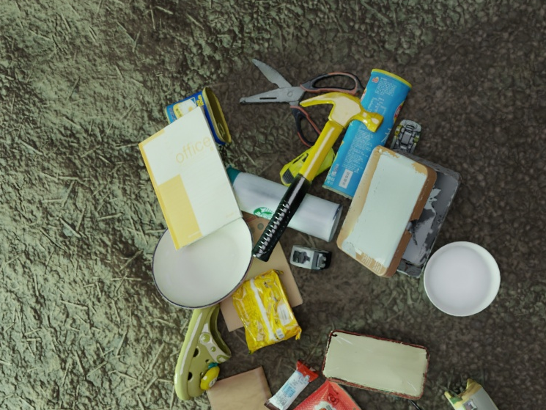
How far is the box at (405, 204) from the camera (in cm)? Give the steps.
Edges: (420, 158), (372, 272)
True span parallel to the image plane ≈ 19.2 cm
Span in pixels = √((420 − 372)² + (272 − 158)²) = 124 px
Focal length ≈ 670 px
Depth = focal length × true span / span in pixels = 670 × 19.2 / 124 = 103.7 cm
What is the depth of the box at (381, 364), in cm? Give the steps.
Edges: (324, 354), (426, 374)
True span parallel to the image plane ≈ 17.0 cm
Span in pixels = √((426 − 324)² + (374 − 354)²) = 104 px
Depth = focal length × true span / span in pixels = 670 × 17.0 / 104 = 109.5 cm
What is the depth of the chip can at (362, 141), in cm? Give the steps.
Edges: (393, 73), (340, 195)
True span parallel to the image plane ≈ 21.9 cm
Span in pixels = √((393 − 340)² + (195 − 73)²) = 133 px
Depth = focal length × true span / span in pixels = 670 × 21.9 / 133 = 110.3 cm
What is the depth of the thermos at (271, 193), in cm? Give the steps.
Edges: (230, 182), (339, 221)
True span parallel to the image plane ≈ 19.7 cm
Span in pixels = √((339 − 230)² + (221 − 182)²) = 116 px
Depth = focal length × true span / span in pixels = 670 × 19.7 / 116 = 113.8 cm
